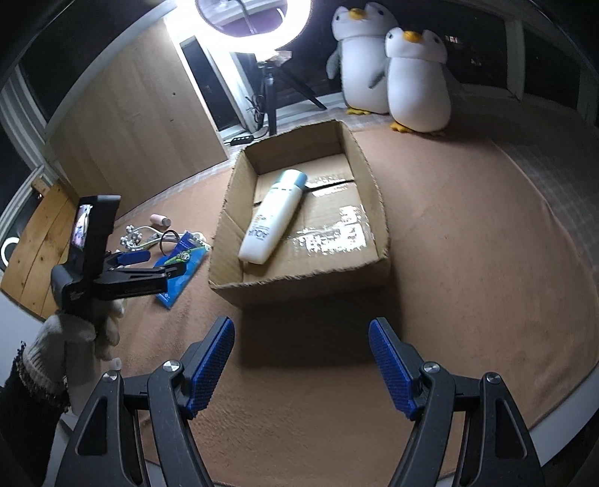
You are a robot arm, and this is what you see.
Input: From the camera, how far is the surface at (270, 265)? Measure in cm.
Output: The depth is 26.9 centimeters.
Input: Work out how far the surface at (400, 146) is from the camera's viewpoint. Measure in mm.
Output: It's roughly 333 millimeters from the lens.
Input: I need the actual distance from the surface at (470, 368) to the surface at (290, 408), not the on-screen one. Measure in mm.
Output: I get 172 millimeters.
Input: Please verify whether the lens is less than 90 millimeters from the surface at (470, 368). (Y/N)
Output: N
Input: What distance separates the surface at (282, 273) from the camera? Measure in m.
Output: It's roughly 0.258 meters from the lens.
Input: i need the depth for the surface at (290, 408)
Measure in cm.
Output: The surface at (290, 408) sits about 18.4 centimeters away.
